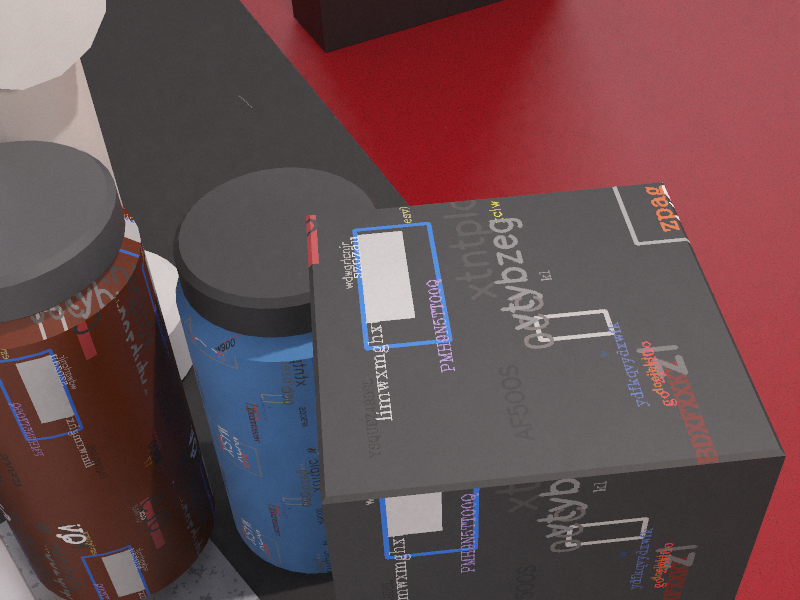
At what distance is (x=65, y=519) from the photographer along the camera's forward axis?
319 mm

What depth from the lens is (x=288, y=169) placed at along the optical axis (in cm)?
31.5

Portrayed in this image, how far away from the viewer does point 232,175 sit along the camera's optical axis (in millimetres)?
537

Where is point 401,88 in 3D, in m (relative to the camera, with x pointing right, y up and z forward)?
(0.003, 0.358, 1.771)

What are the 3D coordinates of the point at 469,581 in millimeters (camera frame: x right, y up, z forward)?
(12, -48, 178)

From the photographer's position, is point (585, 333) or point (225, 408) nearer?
point (585, 333)

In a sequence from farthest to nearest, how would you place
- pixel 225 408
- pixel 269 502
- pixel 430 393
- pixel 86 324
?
pixel 269 502 > pixel 225 408 > pixel 86 324 > pixel 430 393

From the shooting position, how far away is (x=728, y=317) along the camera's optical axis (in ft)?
4.455

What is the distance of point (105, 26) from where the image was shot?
0.651 metres

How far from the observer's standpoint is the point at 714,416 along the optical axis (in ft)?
0.545

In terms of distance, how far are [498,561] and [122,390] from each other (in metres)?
0.156

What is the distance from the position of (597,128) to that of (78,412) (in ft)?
4.812

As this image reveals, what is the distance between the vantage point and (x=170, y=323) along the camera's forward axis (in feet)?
1.364

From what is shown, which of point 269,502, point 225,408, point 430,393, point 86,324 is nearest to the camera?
point 430,393

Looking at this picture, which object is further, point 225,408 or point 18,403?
point 225,408

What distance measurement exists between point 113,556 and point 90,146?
139mm

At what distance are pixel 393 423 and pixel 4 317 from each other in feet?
0.451

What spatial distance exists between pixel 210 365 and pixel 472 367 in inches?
5.53

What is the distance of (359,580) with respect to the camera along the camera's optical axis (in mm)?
174

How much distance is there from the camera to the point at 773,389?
1.269m

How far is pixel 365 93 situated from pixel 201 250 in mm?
1512

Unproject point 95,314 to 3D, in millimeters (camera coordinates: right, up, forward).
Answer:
(-80, -4, 275)
